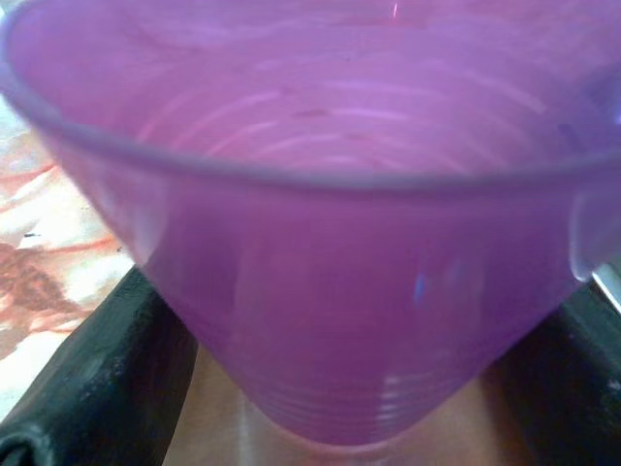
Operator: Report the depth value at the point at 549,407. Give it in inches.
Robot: Estimated at 2.6in.
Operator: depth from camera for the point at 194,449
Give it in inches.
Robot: Its depth is about 3.3in.
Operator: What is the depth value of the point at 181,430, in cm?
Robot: Around 8.6cm.
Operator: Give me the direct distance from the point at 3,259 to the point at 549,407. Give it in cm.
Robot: About 15.5cm apart.
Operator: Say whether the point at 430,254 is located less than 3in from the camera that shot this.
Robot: No
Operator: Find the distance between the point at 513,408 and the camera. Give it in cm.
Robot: Roughly 7.2cm from the viewpoint.
